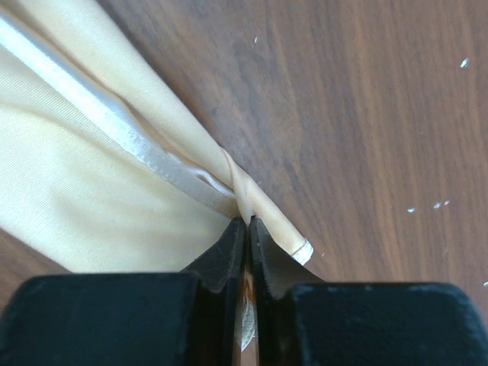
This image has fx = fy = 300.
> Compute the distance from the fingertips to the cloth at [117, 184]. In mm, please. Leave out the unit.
62
